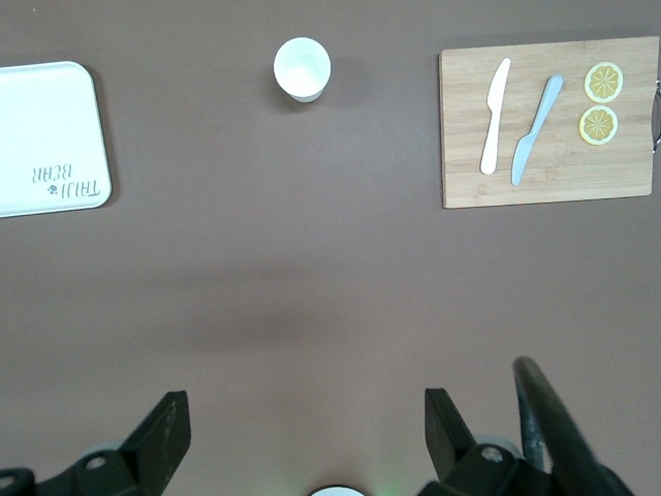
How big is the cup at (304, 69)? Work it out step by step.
Physical span ≈ 7.6 cm
Endpoints: (281, 46), (323, 88)
Span in the image = sqrt((323 - 281)^2 + (88 - 46)^2) = 59 px
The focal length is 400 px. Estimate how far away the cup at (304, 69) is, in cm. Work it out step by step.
Depth = focal length * physical span / span in the image = 400 * 7.6 / 59 = 51.5 cm
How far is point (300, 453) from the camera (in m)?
0.70
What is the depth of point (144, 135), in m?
0.62
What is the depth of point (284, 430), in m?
0.69
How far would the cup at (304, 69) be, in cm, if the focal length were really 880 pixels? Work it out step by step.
Depth = focal length * physical span / span in the image = 880 * 7.6 / 59 = 113.4 cm
